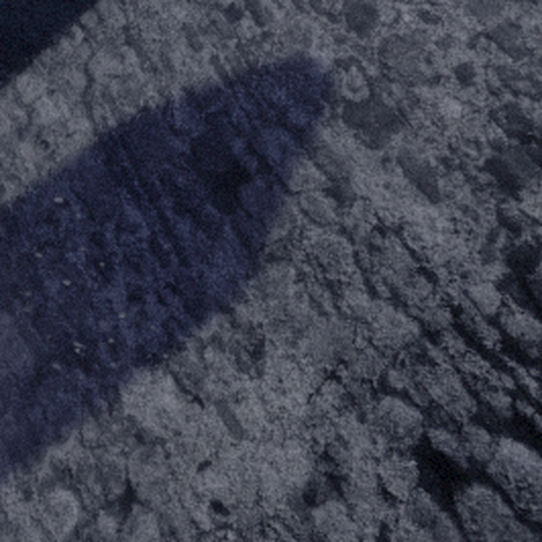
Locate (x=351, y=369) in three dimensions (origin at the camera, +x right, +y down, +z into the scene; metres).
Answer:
(0.33, 0.42, 2.66)

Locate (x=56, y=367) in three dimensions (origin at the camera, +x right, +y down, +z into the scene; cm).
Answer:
(-105, 49, 318)

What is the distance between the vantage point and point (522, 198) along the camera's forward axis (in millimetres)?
2671

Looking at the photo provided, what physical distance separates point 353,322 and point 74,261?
1510 mm

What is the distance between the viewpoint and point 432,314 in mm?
2625

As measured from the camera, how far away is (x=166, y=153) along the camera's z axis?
340cm

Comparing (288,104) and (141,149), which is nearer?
(288,104)

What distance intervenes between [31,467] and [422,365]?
6.21 ft

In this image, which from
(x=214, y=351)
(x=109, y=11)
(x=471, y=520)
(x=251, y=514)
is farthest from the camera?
(x=109, y=11)

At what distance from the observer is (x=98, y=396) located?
304 centimetres

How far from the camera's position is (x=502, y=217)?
267 centimetres

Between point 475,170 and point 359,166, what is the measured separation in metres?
0.50

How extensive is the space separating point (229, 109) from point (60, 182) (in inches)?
39.3

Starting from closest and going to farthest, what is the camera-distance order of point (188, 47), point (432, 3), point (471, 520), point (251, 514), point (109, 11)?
point (471, 520) < point (251, 514) < point (432, 3) < point (188, 47) < point (109, 11)

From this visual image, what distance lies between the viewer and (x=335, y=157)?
3.04 metres

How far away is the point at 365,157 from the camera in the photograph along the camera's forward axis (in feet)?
9.81

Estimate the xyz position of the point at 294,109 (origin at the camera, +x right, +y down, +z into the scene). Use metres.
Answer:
(0.11, -0.74, 3.22)

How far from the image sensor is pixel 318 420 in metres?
2.63

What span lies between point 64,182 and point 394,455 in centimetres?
225

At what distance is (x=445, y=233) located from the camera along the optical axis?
2.73 m

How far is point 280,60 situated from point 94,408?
6.25ft

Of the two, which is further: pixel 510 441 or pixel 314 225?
pixel 314 225

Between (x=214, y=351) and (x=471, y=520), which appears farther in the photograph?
(x=214, y=351)
